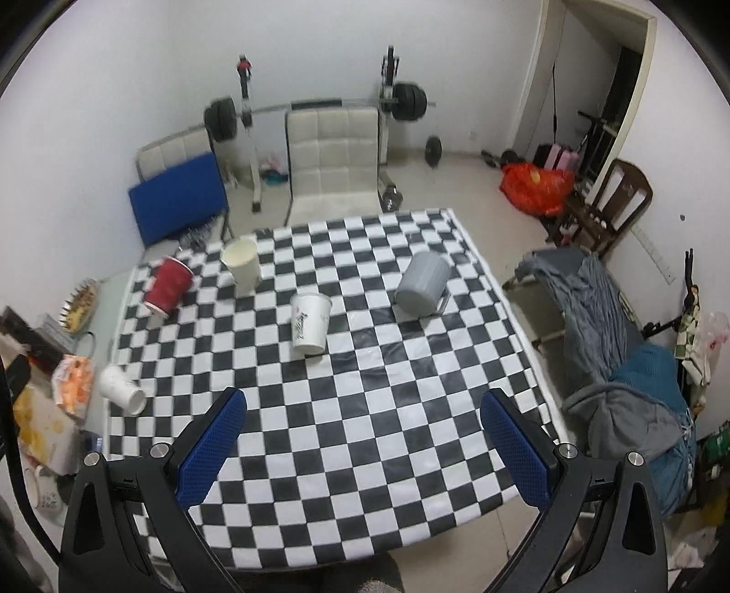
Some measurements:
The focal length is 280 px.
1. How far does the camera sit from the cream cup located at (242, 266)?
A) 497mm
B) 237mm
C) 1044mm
A) 497mm
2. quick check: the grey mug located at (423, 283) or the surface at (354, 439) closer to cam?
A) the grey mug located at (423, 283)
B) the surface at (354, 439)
B) the surface at (354, 439)
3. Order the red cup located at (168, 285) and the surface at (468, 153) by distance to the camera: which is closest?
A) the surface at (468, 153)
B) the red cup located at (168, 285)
B) the red cup located at (168, 285)
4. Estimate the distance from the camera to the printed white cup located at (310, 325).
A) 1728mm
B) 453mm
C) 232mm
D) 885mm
B) 453mm
